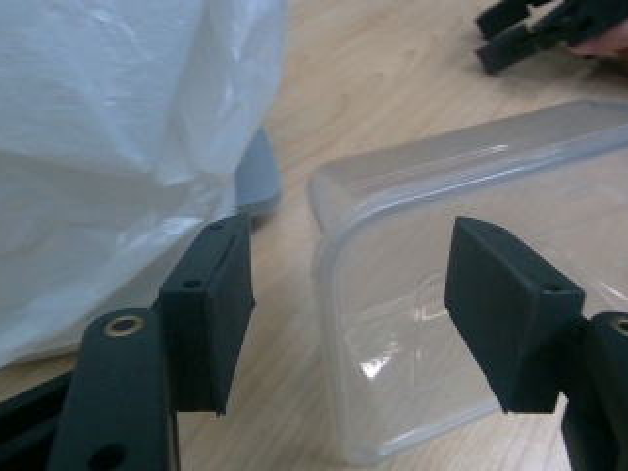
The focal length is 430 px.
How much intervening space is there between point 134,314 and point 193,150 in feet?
0.19

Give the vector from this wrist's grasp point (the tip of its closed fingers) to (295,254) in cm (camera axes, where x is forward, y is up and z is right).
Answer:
(12.2, -0.3, -1.9)

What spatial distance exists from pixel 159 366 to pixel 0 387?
182mm

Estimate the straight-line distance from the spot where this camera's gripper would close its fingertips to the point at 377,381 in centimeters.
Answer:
9.0

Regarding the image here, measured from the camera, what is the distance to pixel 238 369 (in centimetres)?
19.5

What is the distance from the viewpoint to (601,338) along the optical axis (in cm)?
6.6

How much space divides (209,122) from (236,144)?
1.1 cm

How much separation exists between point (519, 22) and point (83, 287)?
39.5 centimetres

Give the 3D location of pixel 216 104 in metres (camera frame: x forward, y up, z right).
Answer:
(0.122, 0.038, -0.028)

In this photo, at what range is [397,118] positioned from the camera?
0.31 meters

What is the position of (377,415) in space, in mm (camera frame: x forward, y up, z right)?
(177, -75, 27)

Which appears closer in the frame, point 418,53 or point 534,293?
point 534,293

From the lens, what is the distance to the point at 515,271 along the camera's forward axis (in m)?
0.08

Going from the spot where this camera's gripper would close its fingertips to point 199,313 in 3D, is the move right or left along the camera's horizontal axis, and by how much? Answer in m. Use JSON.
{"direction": "left", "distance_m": 0.029}

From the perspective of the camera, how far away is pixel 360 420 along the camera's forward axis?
6.88 inches

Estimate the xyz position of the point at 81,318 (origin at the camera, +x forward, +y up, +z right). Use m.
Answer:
(0.153, -0.030, -0.084)

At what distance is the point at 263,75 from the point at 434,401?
0.493ft

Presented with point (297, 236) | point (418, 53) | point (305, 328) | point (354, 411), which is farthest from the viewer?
point (418, 53)

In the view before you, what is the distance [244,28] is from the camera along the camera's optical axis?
151 millimetres

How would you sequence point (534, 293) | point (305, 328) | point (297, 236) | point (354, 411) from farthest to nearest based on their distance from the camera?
point (297, 236) → point (305, 328) → point (354, 411) → point (534, 293)

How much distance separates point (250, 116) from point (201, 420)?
0.419 ft

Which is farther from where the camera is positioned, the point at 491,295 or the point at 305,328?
the point at 305,328

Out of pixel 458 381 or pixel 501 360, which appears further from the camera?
pixel 458 381

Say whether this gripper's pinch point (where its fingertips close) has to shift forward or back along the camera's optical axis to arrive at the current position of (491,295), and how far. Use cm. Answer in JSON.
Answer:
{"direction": "back", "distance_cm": 2.8}

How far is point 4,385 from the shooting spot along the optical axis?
189 mm

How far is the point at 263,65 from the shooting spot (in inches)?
6.26

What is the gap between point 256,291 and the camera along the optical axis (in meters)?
0.22
